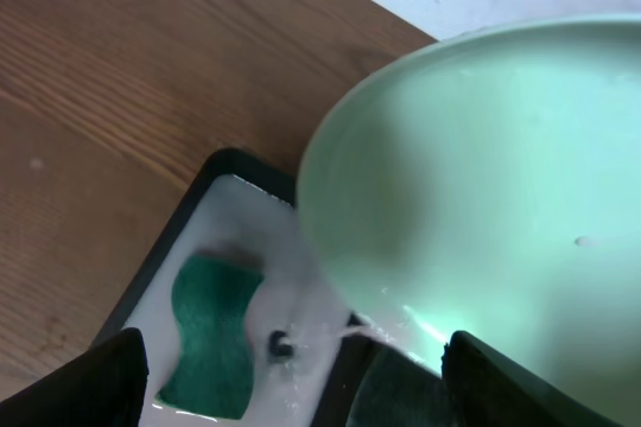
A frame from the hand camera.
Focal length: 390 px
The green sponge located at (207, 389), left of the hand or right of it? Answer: Left.
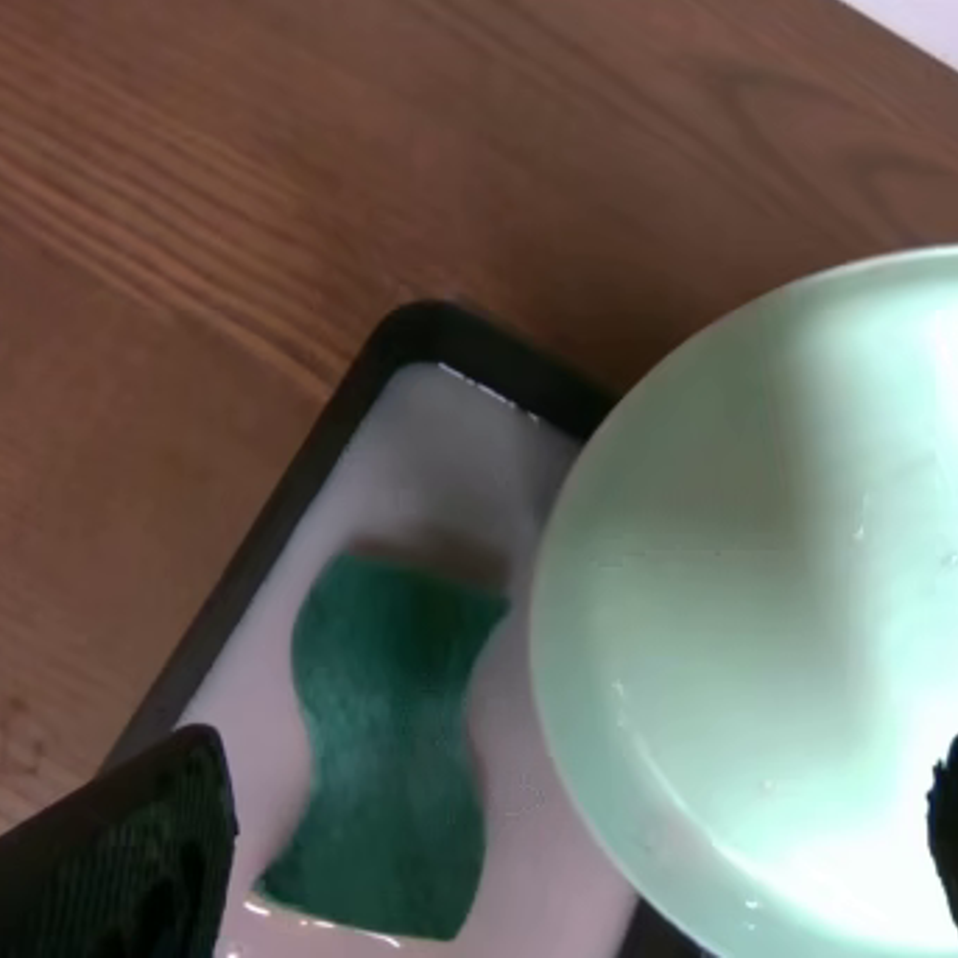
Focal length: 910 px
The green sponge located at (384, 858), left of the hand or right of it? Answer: Left.
